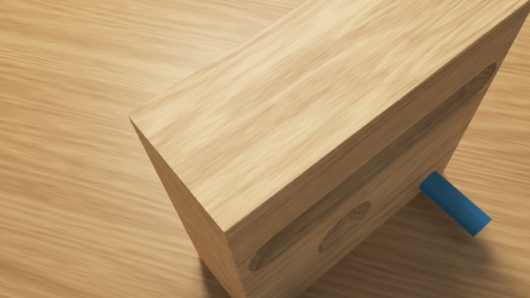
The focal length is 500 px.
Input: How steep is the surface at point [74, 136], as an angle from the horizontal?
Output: Approximately 0°
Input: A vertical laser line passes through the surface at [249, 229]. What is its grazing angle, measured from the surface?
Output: Approximately 0°
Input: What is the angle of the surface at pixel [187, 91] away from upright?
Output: Approximately 90°
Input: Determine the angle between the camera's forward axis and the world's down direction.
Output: Approximately 31°
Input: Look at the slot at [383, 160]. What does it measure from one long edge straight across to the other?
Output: Approximately 30 mm
